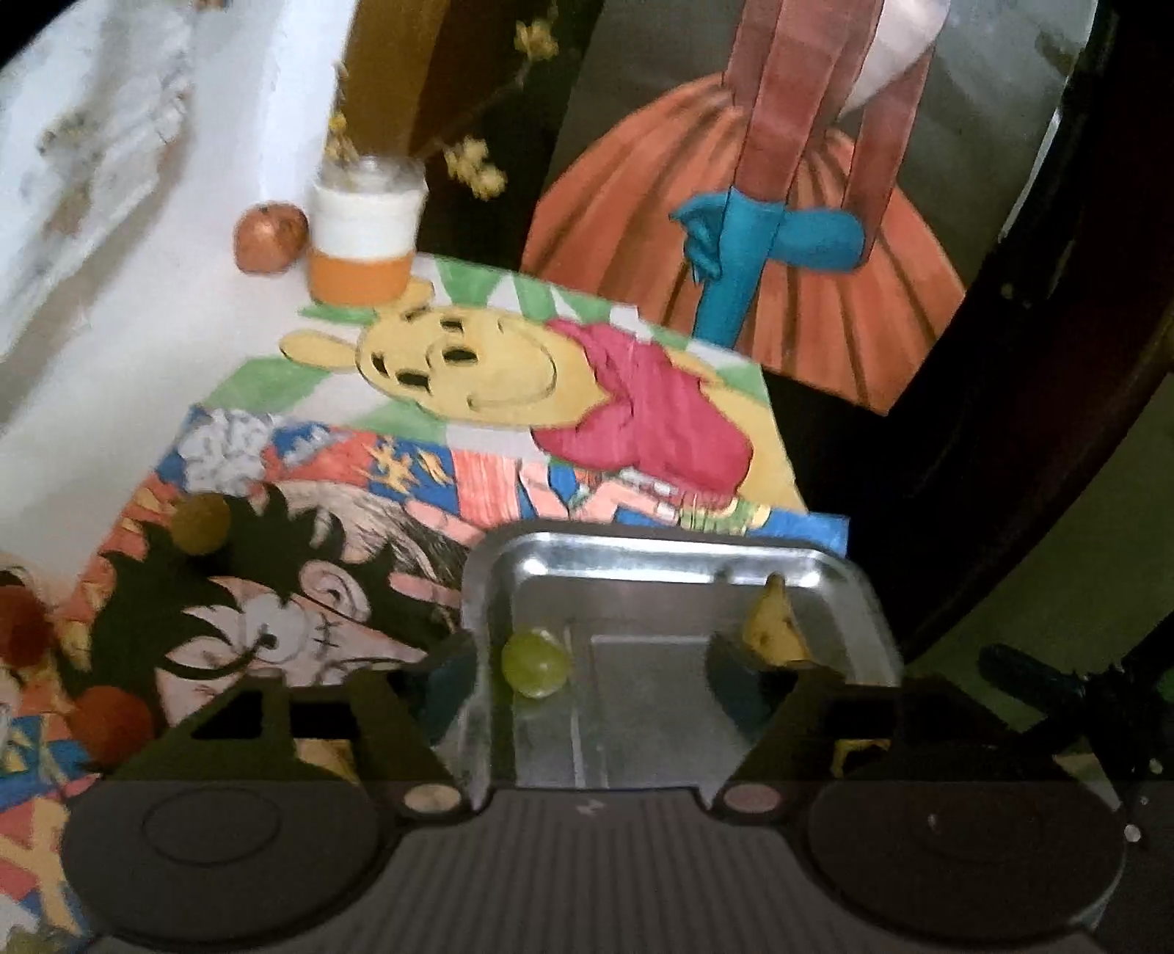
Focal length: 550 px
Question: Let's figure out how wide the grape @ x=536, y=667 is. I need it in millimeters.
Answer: It measures about 26 millimeters.

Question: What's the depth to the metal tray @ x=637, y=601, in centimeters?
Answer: The metal tray @ x=637, y=601 sits about 24.7 centimeters away.

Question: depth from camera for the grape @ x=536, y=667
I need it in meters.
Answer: 0.192 meters.

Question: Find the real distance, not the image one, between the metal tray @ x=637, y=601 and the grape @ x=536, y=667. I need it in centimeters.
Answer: About 7.1 centimeters.

